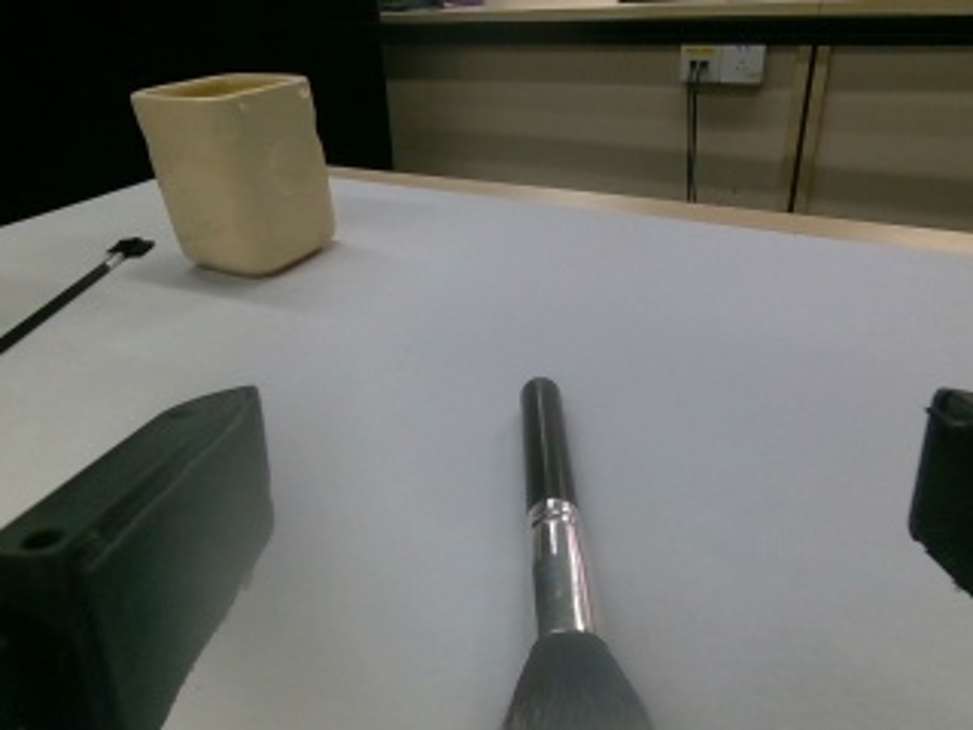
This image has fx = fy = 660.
Let me know whether the cream square cup seen at column 226, row 126 exceeds 6 centimeters in width. Answer in JSON.
=> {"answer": true}
Could you estimate how far the cream square cup seen at column 226, row 126 is from the camera? Answer in centimeters. Answer in JSON.
=> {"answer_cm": 36.3}
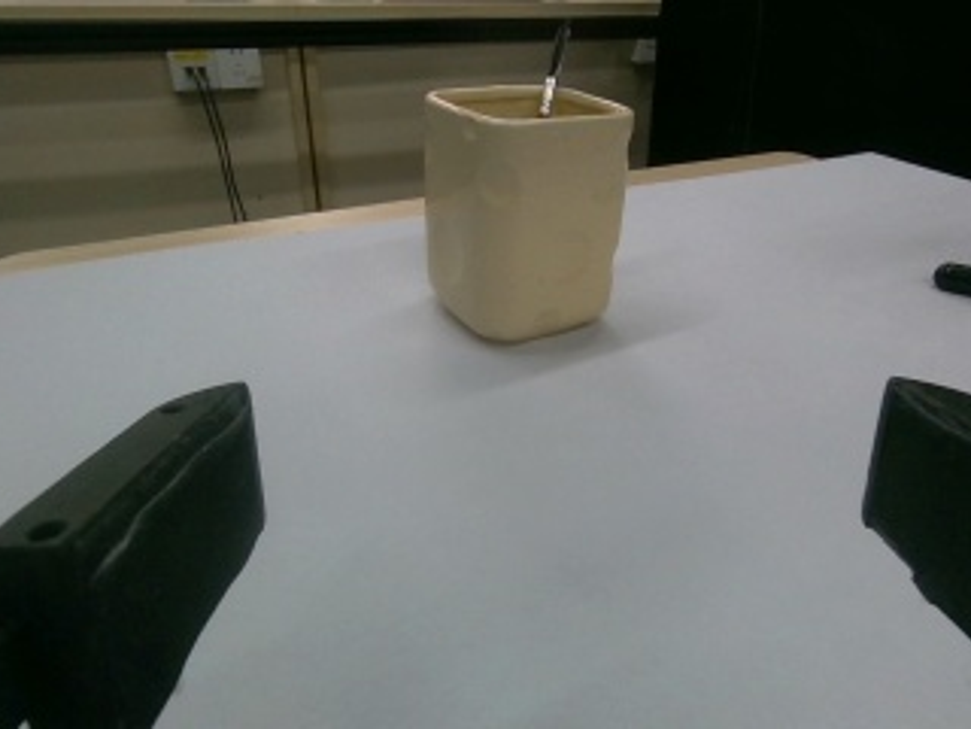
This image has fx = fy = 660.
Could you estimate how far the cream square cup seen at column 526, row 174 is from the camera? Answer in centimeters. Answer in JSON.
=> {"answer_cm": 27.9}
